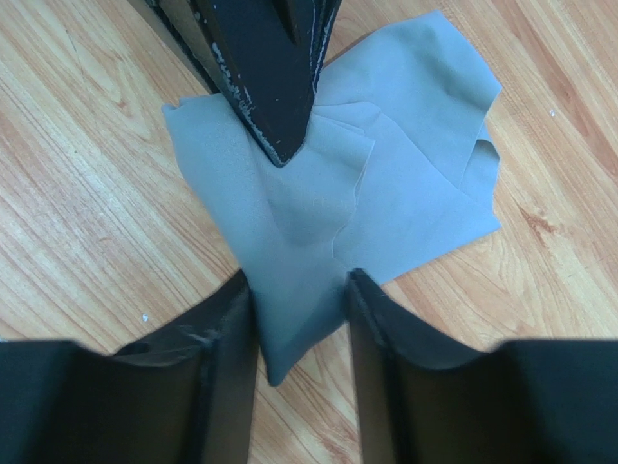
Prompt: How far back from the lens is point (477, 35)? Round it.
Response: 20 centimetres

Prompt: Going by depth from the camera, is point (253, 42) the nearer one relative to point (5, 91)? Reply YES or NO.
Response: YES

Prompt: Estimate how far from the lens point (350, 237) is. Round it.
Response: 17 centimetres

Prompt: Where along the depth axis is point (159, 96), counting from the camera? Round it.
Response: 16 centimetres

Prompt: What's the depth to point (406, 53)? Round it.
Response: 18 centimetres

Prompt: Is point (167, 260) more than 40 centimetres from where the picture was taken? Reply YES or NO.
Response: NO

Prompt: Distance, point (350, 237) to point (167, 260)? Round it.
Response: 7 centimetres

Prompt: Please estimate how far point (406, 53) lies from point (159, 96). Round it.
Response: 11 centimetres

